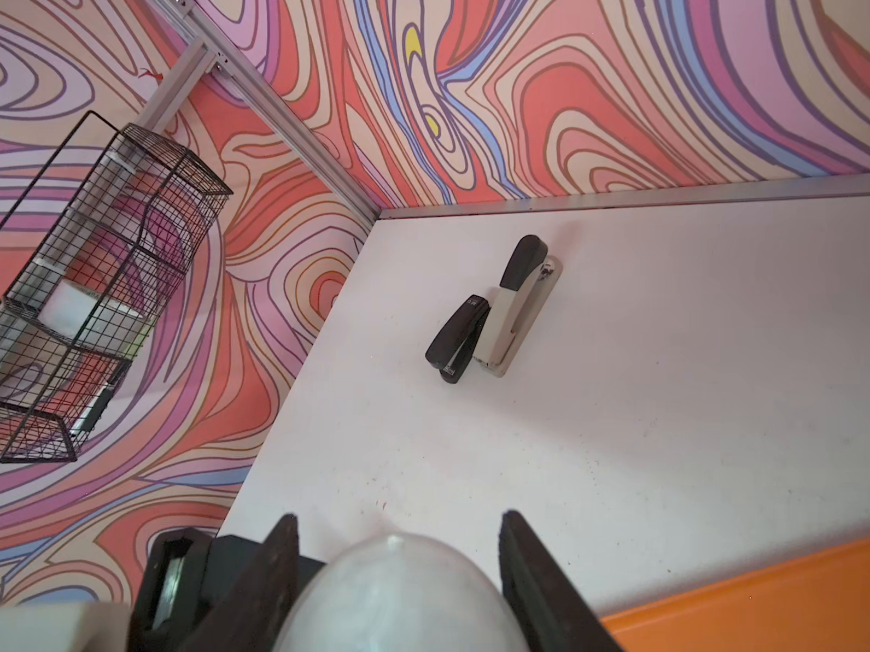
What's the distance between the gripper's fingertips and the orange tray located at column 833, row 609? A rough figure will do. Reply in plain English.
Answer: The separation between the fingertips and the orange tray located at column 833, row 609 measures 31 centimetres.
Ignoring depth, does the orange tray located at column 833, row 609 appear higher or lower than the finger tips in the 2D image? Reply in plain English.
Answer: The orange tray located at column 833, row 609 is lower in the 2D image.
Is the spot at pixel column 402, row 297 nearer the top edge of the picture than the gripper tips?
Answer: Yes.
